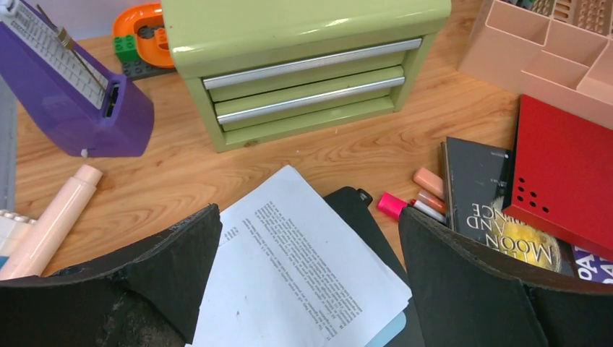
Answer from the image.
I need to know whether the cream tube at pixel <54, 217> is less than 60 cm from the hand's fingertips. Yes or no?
Yes

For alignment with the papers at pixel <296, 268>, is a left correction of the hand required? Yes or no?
Yes

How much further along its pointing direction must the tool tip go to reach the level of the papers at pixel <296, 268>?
~5.8 cm

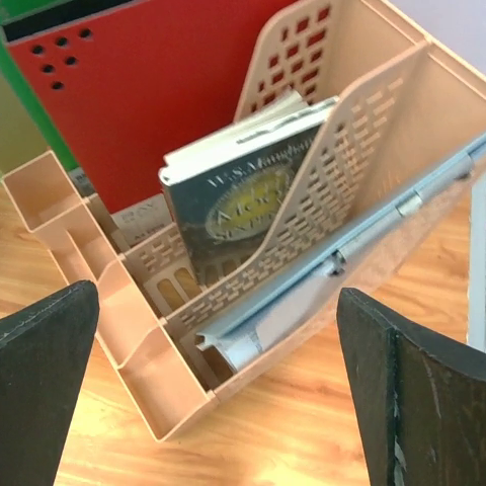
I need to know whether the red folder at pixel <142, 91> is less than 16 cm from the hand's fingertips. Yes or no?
No

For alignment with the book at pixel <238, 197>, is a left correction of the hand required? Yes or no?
No

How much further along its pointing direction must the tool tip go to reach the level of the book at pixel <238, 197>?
~17.8 cm

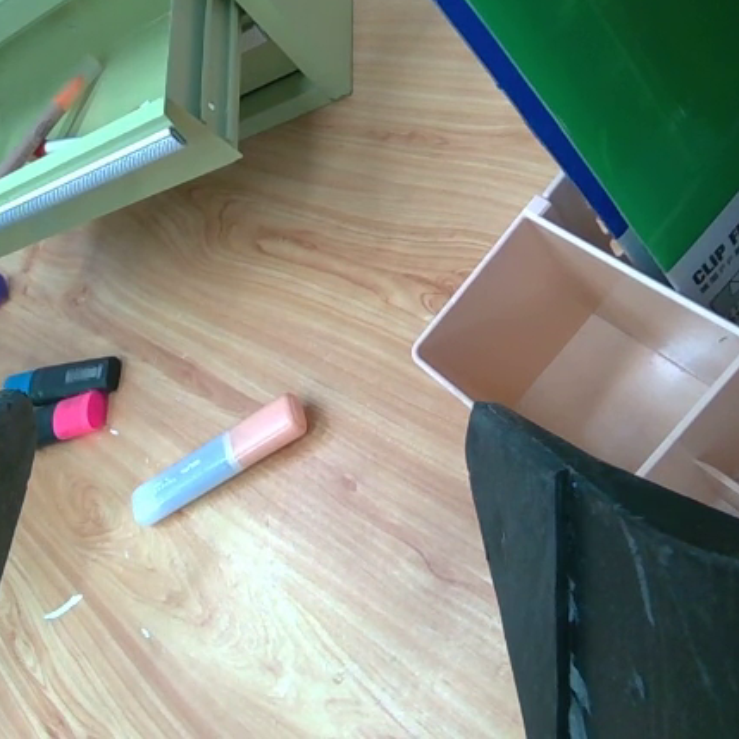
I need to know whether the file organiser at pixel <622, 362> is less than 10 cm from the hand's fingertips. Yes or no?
No

